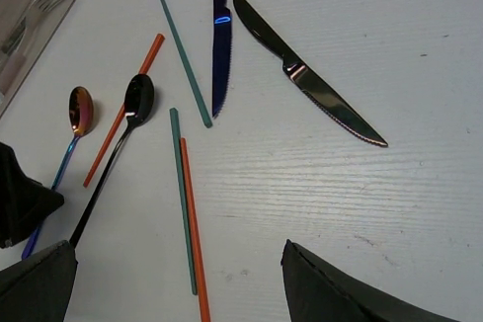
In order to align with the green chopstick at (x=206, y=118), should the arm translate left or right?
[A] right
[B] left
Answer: A
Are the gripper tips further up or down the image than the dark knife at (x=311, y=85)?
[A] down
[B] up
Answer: A
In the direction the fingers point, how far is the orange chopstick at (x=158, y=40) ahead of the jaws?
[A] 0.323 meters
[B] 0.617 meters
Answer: A
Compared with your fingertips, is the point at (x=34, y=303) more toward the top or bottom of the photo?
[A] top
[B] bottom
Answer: B
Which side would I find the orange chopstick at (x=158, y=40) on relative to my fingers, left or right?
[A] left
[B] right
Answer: A
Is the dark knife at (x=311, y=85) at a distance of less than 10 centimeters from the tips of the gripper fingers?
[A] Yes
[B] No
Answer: B
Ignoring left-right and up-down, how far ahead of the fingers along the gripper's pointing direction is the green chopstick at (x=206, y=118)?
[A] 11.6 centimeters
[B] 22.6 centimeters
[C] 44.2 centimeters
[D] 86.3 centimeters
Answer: B
